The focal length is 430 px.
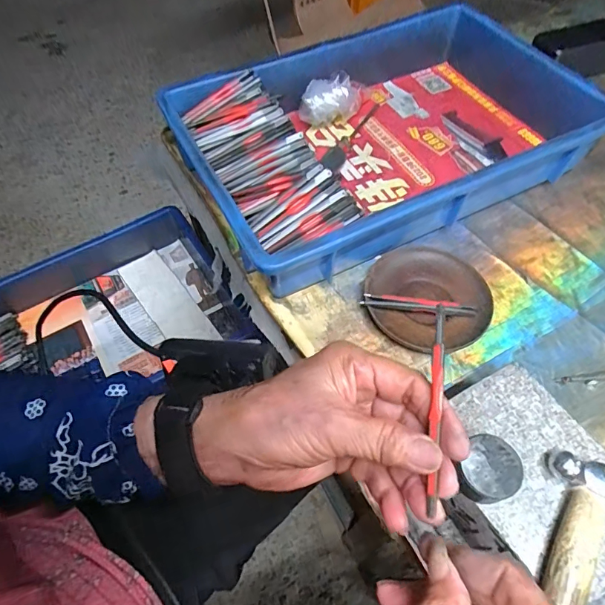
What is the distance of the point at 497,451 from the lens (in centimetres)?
26.3

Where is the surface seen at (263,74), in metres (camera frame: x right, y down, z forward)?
(-0.045, -0.258, 0.494)

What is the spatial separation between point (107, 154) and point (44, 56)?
28.50 inches

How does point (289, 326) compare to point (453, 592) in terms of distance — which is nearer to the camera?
point (453, 592)

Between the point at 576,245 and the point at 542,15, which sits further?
the point at 542,15

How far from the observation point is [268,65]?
49.5 centimetres

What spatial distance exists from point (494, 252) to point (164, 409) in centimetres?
37.1

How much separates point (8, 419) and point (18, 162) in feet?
4.335

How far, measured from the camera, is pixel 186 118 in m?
0.489

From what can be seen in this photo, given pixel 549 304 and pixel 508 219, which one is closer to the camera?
pixel 549 304

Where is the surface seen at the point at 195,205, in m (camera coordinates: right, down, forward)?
(-0.132, -0.119, 0.531)

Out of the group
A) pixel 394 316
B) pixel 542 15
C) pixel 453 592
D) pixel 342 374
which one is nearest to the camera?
pixel 453 592

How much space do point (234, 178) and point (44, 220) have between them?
1.001 metres

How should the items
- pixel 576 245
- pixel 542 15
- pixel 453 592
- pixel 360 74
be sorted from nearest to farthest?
pixel 453 592 < pixel 576 245 < pixel 360 74 < pixel 542 15

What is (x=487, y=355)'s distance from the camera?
383 millimetres

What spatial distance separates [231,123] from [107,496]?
1.245ft

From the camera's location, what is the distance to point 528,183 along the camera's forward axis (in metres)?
0.479

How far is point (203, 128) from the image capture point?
1.554 ft

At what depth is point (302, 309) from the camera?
0.412m

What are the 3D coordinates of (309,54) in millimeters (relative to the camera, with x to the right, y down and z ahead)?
(8, -289, 509)

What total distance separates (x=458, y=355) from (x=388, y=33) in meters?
0.422

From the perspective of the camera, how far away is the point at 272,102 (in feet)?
1.523

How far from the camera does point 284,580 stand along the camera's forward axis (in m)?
0.754
